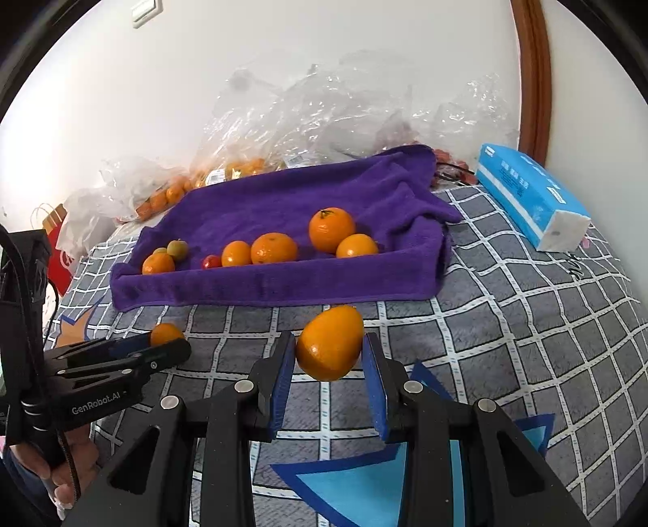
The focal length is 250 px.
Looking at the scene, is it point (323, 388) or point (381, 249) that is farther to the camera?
point (381, 249)

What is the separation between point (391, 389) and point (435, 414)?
0.72 inches

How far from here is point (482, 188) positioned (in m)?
0.270

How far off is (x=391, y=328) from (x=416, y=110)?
419 millimetres

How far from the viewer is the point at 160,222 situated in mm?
288

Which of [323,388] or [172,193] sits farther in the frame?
[172,193]

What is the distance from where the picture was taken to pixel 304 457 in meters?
0.113

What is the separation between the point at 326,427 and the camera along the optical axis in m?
0.127

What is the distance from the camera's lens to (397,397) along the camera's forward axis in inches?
2.85

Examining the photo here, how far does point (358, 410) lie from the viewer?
0.132 metres

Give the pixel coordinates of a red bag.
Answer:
[60, 259]

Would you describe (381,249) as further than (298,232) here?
No

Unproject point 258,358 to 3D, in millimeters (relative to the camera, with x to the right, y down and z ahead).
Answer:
(-50, 59, 167)

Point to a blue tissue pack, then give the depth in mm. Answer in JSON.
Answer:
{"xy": [531, 202], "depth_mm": 184}

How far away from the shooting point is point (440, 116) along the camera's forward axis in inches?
13.88

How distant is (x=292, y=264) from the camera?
0.598ft

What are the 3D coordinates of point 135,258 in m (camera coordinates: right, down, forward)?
(-0.236, -0.021, 0.236)

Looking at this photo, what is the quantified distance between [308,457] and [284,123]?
0.439m

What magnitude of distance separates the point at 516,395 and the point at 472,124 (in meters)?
0.410
